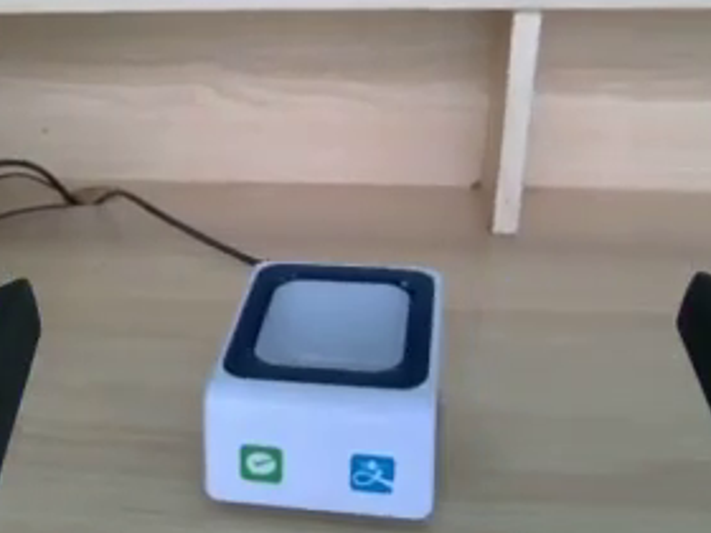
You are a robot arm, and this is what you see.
Confirm or deny: the scanner at (333, 389) is wider than 1.5 inches. Answer yes or no.
Yes
What's the camera's distance to the scanner at (333, 389)? In inches, please. Answer in a sentence.
The scanner at (333, 389) sits 13 inches from the camera.
